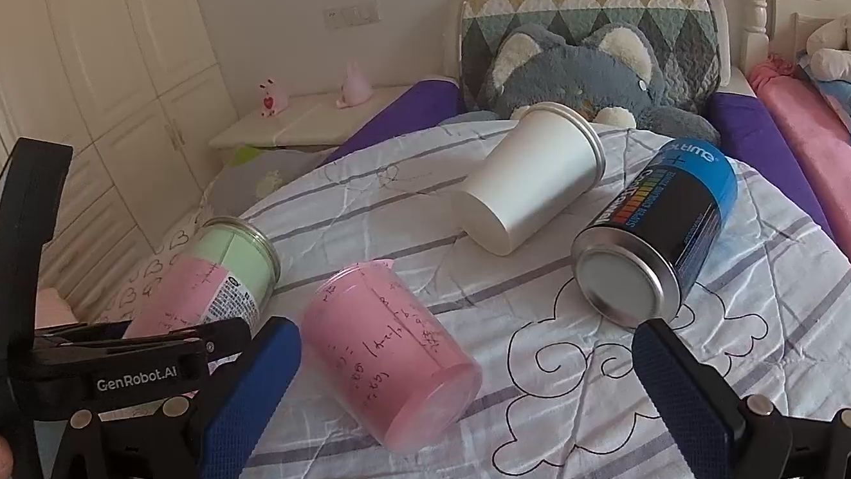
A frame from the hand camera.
Prompt: Suppose this photo were printed on window glass so it reads correctly from indoors. Seen from indoors, is the pink plastic cup near 388,355 to the left or right of the white paper cup near 530,187?
Response: Left

Prompt: To list the pink plastic cup near 388,355 after the white paper cup near 530,187 when naming things across the image from one edge to the other, which edge, left or right, do you begin at?
Response: Right

Prompt: If you slide a card upward over the picture from the bottom, which of the pink plastic cup near 388,355 or the white paper cup near 530,187 disappears sooner?
Response: The pink plastic cup

Prompt: If paint floods the photo upward from the bottom, does the pink plastic cup near 388,355 stay clear of it longer than the white paper cup near 530,187?
Response: No

